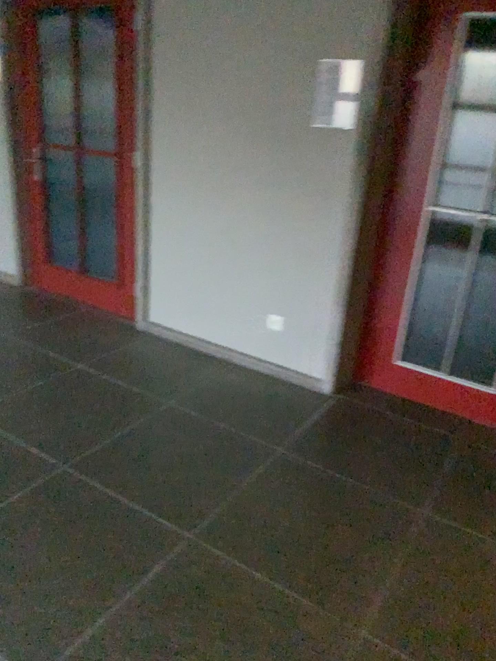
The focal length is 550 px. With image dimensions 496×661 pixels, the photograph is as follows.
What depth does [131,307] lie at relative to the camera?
3.74 meters

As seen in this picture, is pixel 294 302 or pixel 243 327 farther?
pixel 243 327

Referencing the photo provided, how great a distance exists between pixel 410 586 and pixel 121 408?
5.19ft

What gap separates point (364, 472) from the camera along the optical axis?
2445mm

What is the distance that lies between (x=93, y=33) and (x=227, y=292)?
1.78 metres

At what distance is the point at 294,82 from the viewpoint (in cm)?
276

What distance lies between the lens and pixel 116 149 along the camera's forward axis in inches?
135

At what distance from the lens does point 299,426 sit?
2773 mm

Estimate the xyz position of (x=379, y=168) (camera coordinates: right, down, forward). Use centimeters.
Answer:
(69, -80, 283)

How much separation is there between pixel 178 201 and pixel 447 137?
157 centimetres

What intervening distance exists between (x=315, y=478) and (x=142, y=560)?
84cm

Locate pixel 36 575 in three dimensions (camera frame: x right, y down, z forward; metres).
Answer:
(-0.68, 0.82, 1.77)

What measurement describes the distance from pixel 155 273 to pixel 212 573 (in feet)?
7.33

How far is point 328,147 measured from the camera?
9.14 feet

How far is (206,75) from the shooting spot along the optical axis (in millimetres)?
3008

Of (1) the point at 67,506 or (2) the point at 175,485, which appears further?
(2) the point at 175,485

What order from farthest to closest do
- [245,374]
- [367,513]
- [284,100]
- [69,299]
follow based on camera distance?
[69,299]
[245,374]
[284,100]
[367,513]

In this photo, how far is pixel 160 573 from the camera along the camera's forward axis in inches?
71.6

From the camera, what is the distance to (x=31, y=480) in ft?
7.34

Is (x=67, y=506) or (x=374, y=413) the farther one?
(x=374, y=413)

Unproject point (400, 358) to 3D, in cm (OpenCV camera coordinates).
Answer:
(87, 20, 312)

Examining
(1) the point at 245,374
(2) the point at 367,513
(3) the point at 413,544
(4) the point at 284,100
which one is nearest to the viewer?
(3) the point at 413,544

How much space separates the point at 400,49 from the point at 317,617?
7.99 feet
